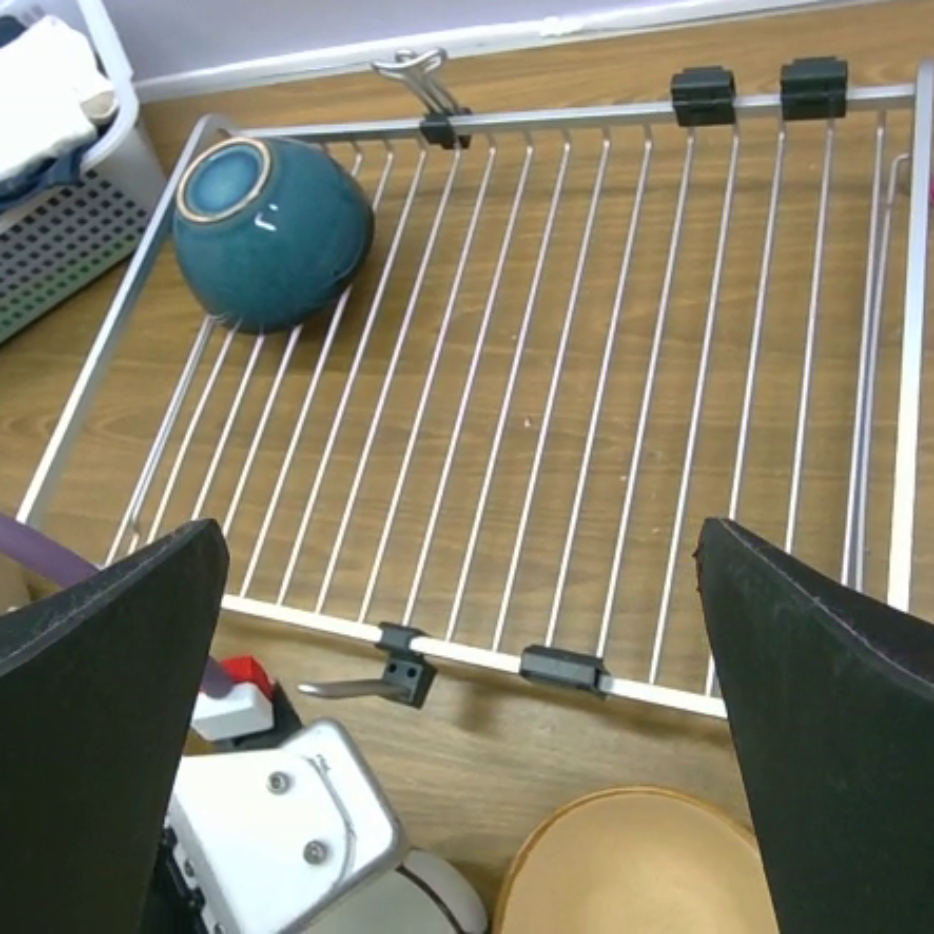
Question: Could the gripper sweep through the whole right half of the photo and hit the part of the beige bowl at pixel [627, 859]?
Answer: yes

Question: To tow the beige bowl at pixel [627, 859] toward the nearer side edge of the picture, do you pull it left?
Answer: no

